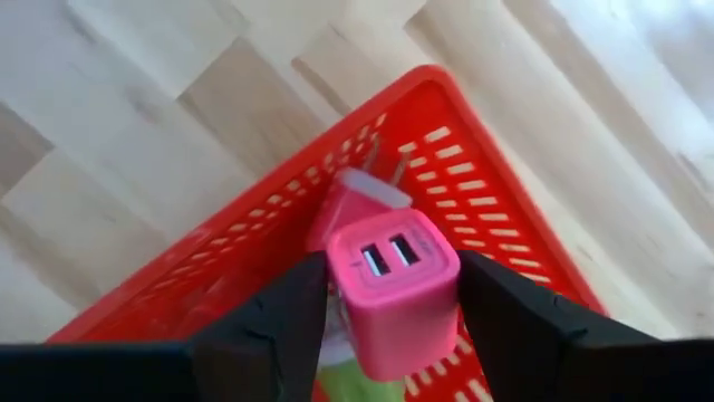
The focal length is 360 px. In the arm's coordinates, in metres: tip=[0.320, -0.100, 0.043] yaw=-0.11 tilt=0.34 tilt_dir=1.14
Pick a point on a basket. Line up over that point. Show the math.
Basket: at (241, 249)
Spot straight below the gripper: (400, 262)
Gap right in the picture ≈ -0.056 m
Gap up in the picture ≈ -0.003 m
Picture right, in the arm's axes = (cos(yaw), sin(yaw)) = (cos(-0.11), sin(-0.11)) = (0.994, -0.110)
Picture up, in the arm's axes = (-sin(yaw), cos(yaw)) = (0.110, 0.994)
Move = gap right × picture right + gap up × picture up = -0.056 × (0.994, -0.110) + (-0.003) × (0.110, 0.994) = (-0.056, 0.003) m
Target = tip + move = (0.320, -0.100) + (-0.056, 0.003) = (0.264, -0.097) m
Distance to move = √((-0.056)² + 0.003²) = 0.056 m
Lined up before moving (within 0.02 m)? 0.056 ≥ 0.02, so no
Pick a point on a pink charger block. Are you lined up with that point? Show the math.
Pink charger block: at (393, 256)
Spot straight below the gripper: (400, 262)
Gap right in the picture ≈ -0.003 m
Gap up in the picture ≈ 0.004 m
Picture right, in the arm's axes = (cos(yaw), sin(yaw)) = (cos(-0.11), sin(-0.11)) = (0.994, -0.110)
Picture up, in the arm's axes = (-sin(yaw), cos(yaw)) = (0.110, 0.994)
Move = gap right × picture right + gap up × picture up = -0.003 × (0.994, -0.110) + 0.004 × (0.110, 0.994) = (-0.003, 0.004) m
Target = tip + move = (0.320, -0.100) + (-0.003, 0.004) = (0.317, -0.096) m
Distance to move = √((-0.003)² + 0.004²) = 0.005 m
Lined up (within 0.02 m)? 0.005 < 0.02, so yes
